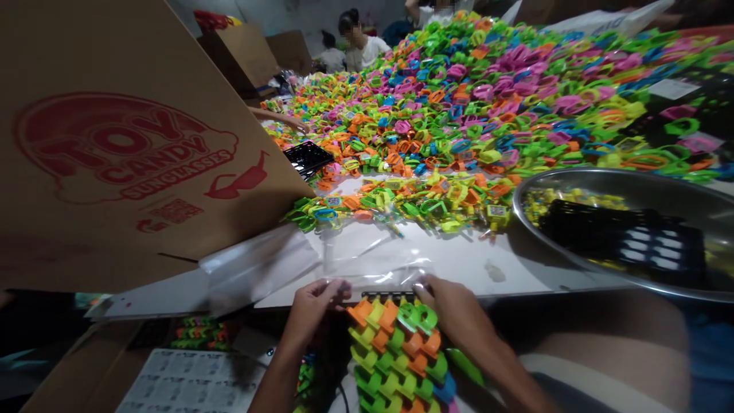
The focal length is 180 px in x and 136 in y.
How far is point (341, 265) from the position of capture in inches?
17.61

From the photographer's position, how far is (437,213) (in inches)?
20.16

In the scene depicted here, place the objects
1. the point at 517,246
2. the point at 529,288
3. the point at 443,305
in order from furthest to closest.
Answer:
the point at 517,246, the point at 529,288, the point at 443,305

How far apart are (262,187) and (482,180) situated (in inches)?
23.01

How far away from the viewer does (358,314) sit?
0.269 m

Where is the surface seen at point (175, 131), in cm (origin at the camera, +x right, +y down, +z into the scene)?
(-30.5, -16.5, 29.6)

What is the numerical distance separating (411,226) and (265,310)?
43.8cm

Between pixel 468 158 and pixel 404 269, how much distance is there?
51.8 centimetres

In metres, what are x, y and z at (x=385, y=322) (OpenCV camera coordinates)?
(0.035, 0.214, 0.253)

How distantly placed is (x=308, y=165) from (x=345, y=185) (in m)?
0.161

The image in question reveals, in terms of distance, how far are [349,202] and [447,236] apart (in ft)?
0.957

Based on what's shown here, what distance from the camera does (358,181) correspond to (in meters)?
0.684

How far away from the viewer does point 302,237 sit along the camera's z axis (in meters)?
0.525

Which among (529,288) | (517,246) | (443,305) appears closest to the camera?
(443,305)

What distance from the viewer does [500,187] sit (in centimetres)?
48.7

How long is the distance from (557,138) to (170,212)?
41.90 inches

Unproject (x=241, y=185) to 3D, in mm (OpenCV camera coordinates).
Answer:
(-285, -69, 431)

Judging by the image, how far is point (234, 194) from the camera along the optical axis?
43.2cm

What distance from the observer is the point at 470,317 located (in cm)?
26.3

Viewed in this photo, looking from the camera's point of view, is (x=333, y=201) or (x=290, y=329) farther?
(x=333, y=201)

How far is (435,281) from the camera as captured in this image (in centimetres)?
32.0

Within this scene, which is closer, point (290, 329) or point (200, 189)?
point (290, 329)

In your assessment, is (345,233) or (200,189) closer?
(200,189)
